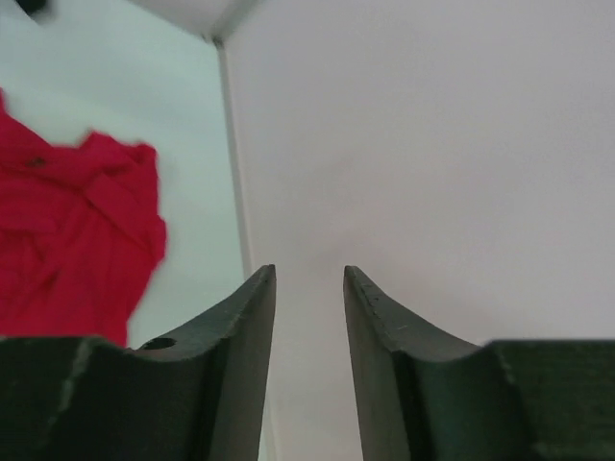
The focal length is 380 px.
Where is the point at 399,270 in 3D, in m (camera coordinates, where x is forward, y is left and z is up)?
(0.487, -0.113, -0.047)

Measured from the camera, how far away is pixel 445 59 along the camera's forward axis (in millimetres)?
482

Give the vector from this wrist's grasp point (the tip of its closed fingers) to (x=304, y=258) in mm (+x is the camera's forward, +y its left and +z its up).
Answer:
(460, 11, -24)

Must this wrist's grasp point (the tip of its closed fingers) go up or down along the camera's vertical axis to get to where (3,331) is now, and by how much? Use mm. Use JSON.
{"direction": "down", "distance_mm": 88}

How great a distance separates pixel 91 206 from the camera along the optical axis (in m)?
0.518

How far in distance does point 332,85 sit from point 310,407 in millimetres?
509

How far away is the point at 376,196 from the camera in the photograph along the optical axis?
1.736 feet

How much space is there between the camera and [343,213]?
566mm

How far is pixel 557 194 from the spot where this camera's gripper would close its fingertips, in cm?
33.9

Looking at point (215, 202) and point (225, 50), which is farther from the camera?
point (225, 50)

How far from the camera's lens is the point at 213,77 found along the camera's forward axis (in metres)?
0.823

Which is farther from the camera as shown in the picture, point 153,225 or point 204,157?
point 204,157

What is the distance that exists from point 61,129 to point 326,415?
1.855 ft

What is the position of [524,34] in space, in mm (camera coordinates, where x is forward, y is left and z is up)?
(418, -239, 225)

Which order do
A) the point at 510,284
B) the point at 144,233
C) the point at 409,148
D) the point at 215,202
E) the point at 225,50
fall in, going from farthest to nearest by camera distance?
the point at 225,50 > the point at 215,202 > the point at 144,233 > the point at 409,148 > the point at 510,284

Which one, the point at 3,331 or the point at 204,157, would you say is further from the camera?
the point at 204,157

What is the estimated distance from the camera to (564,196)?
1.212 feet

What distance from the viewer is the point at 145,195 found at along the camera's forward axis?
1.910 ft

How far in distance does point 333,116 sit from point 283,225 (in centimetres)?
20.0

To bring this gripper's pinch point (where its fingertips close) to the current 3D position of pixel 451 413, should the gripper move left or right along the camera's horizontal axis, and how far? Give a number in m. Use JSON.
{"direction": "right", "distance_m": 0.017}

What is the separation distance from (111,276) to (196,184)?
0.771ft

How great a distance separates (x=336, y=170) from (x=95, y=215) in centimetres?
35.5

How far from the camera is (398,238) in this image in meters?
0.494

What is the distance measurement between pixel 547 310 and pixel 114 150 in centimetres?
58.8

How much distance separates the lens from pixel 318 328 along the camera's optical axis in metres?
0.569

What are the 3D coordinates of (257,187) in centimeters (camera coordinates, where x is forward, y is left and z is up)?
(72.7, 10.6, 8.9)

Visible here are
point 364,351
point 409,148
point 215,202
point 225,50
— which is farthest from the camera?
point 225,50
